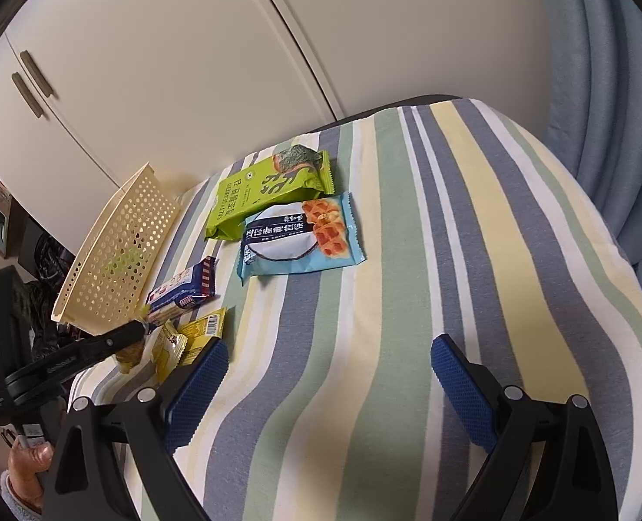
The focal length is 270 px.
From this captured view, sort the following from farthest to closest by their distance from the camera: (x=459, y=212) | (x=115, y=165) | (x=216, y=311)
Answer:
1. (x=115, y=165)
2. (x=216, y=311)
3. (x=459, y=212)

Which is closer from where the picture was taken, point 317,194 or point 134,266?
point 317,194

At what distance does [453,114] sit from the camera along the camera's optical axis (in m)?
0.256

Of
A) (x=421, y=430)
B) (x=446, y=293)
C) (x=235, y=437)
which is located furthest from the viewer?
(x=446, y=293)

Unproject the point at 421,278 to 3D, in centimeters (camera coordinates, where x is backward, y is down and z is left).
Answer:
(-17.0, 1.2, -6.7)

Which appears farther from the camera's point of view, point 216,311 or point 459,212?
point 216,311

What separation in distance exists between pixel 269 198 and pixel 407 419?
0.207 metres

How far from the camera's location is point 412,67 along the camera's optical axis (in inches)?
11.27

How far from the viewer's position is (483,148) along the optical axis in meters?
0.211

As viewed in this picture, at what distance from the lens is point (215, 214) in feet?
0.872

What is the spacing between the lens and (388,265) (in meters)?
0.188

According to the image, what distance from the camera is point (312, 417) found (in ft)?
0.395

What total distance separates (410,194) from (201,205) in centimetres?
32.0

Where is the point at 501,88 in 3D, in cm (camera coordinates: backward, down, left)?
(-28.3, -27.3, -27.9)

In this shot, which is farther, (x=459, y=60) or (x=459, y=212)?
(x=459, y=60)

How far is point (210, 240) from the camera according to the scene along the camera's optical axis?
316 mm

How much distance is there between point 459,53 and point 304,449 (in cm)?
45.9

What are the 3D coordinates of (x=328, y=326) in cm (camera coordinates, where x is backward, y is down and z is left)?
(-18.2, 4.6, -0.5)

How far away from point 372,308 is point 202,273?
0.593 ft

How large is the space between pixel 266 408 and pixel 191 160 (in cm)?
42.7

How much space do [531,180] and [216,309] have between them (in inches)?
12.23

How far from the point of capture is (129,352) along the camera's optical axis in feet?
0.588

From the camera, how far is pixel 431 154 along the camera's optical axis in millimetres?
236
